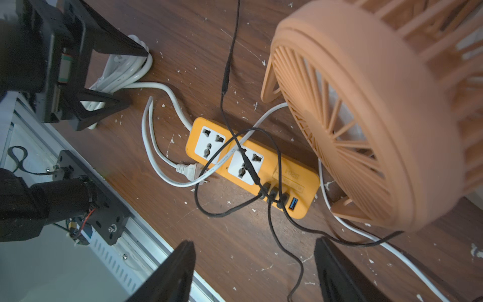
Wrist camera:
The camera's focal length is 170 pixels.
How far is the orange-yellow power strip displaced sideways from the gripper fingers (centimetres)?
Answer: Left 4 centimetres
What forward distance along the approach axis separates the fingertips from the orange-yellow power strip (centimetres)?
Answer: 12 centimetres
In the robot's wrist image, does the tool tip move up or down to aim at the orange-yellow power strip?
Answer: Up
